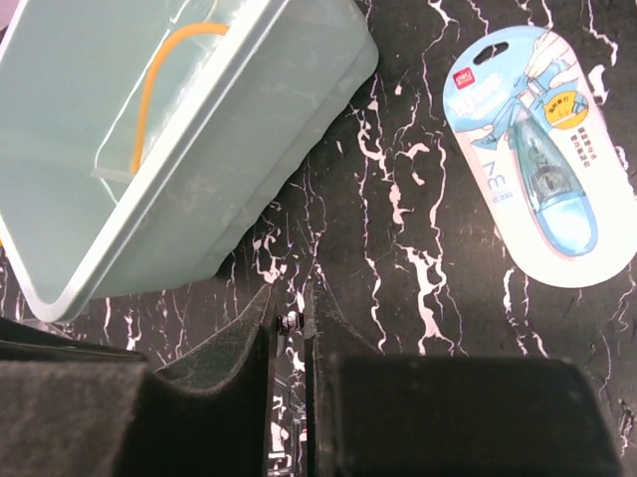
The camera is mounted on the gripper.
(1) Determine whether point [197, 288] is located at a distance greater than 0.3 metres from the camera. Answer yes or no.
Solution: Yes
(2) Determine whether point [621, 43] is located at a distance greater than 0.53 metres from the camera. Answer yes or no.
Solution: No
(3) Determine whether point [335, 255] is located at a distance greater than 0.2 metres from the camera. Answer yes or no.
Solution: Yes
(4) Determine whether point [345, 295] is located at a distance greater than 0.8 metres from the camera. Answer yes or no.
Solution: No
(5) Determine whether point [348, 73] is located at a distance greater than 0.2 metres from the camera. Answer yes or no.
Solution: Yes
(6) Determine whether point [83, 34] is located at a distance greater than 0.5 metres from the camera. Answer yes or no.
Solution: No
